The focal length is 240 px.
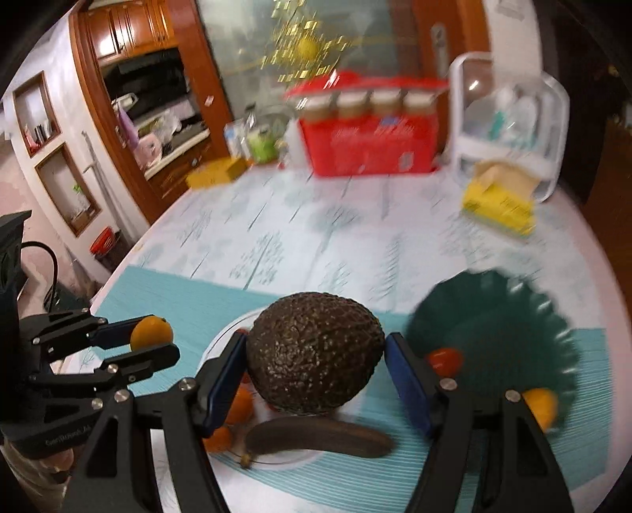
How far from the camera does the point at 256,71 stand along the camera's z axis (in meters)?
0.524

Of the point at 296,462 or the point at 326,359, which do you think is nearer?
the point at 326,359

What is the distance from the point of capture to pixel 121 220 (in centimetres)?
119.3

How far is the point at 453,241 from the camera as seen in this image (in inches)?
13.00

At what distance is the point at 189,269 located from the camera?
408 mm

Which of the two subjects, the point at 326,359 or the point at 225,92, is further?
the point at 225,92

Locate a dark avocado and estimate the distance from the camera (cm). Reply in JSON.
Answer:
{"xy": [316, 353], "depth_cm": 9.5}

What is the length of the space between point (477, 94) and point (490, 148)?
0.120 metres

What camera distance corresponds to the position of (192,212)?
1.852ft

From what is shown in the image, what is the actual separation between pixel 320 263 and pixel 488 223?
0.291 m

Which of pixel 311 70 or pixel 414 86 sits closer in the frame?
pixel 414 86

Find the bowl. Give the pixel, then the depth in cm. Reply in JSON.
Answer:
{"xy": [502, 316], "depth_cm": 22.7}

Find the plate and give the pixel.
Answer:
[221, 339]

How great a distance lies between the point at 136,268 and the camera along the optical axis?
459 millimetres

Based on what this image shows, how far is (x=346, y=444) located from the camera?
165mm

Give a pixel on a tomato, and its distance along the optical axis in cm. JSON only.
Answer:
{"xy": [445, 361], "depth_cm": 19.4}

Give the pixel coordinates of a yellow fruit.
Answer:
(541, 407)

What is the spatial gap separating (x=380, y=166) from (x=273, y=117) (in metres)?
0.333

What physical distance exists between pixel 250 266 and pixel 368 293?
191 mm

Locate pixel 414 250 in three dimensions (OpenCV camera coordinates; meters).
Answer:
(0.143, -0.031, 0.335)

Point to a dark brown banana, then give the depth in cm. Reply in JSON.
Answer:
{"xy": [320, 438], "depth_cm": 17.1}

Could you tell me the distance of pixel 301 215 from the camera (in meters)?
0.445

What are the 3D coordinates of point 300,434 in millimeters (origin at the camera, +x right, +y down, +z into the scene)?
(-14, 142, 176)
